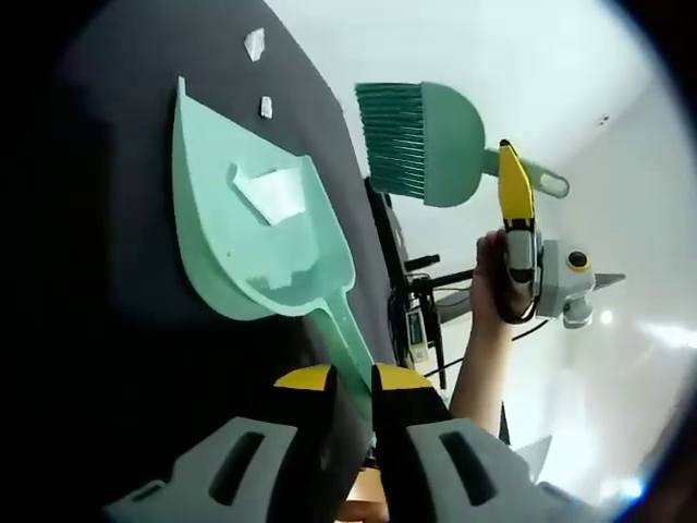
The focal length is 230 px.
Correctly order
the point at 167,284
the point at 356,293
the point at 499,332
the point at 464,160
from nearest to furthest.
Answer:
the point at 167,284 < the point at 464,160 < the point at 499,332 < the point at 356,293

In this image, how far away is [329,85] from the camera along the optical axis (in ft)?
1.580

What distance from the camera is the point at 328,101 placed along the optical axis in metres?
0.422

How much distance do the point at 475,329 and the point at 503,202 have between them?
0.161m

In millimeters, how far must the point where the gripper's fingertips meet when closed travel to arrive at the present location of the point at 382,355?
223

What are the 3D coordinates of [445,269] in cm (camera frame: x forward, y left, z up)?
(208.7, -89.1, -7.2)

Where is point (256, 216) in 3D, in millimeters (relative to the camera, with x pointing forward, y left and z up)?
(114, 52, 25)

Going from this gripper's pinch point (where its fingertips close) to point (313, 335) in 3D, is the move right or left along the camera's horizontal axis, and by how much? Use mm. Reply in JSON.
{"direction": "left", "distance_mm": 27}

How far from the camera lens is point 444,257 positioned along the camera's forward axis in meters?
2.045

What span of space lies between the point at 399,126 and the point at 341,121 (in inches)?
17.34

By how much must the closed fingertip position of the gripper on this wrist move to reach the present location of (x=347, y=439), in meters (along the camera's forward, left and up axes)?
(0.033, 0.002, -0.104)

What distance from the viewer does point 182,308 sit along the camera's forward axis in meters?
0.067

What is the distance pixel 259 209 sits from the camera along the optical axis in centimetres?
11.8

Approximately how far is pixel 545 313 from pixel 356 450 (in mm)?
227

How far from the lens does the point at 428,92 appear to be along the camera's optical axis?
0.128 metres

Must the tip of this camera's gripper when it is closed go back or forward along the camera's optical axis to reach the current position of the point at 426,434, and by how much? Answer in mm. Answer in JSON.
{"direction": "back", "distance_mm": 72}

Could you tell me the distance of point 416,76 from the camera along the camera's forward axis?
483 millimetres

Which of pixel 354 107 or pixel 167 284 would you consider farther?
pixel 354 107

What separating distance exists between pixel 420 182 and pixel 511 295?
144 mm

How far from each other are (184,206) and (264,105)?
14.5 centimetres

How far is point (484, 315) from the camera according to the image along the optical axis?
22.1cm

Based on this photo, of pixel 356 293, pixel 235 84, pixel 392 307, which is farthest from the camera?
pixel 392 307

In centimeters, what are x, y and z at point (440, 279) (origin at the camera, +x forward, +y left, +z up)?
(78.3, -31.3, -6.2)

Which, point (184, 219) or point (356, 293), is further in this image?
point (356, 293)

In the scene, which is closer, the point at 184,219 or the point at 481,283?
the point at 184,219

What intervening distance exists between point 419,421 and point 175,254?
10.6 centimetres

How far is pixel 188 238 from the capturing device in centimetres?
6.4
